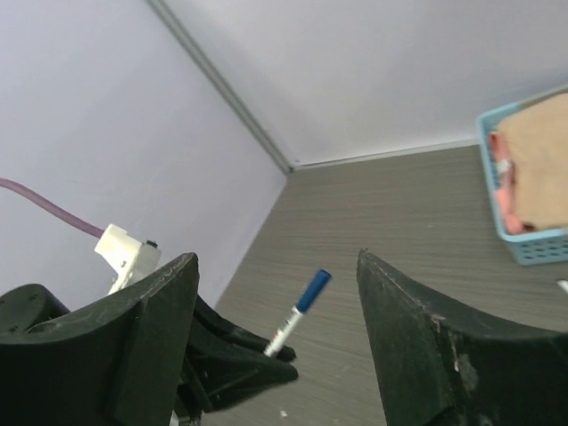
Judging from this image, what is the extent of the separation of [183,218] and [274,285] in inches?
11.08

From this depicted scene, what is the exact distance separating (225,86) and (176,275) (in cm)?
90.4

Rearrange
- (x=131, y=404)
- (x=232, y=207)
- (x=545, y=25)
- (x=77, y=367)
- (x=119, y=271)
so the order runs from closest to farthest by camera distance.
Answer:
1. (x=77, y=367)
2. (x=131, y=404)
3. (x=119, y=271)
4. (x=545, y=25)
5. (x=232, y=207)

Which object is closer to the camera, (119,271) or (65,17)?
(119,271)

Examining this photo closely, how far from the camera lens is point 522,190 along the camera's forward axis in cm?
50.3

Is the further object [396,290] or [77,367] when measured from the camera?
[396,290]

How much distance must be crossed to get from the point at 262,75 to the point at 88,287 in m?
0.626

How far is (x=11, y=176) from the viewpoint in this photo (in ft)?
2.046

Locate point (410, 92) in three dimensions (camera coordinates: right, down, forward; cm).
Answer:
(26.3, -25.0, 73.4)

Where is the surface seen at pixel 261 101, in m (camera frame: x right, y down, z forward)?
(-0.061, -0.300, 0.952)

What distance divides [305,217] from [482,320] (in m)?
0.809

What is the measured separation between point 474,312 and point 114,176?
790 mm

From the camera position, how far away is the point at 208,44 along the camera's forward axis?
0.874m

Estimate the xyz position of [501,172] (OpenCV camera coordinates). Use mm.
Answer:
(338, -63, 549)

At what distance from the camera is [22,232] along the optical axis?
636 mm

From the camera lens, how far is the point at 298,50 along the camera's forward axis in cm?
77.7

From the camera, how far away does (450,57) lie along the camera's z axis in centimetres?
64.3

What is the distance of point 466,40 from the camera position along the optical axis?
24.01 inches

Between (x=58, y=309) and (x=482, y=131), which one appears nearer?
(x=58, y=309)

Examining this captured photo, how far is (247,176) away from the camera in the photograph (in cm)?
100.9

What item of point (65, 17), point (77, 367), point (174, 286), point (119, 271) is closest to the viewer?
point (77, 367)

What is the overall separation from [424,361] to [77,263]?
0.765 m

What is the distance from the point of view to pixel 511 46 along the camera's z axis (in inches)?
23.08
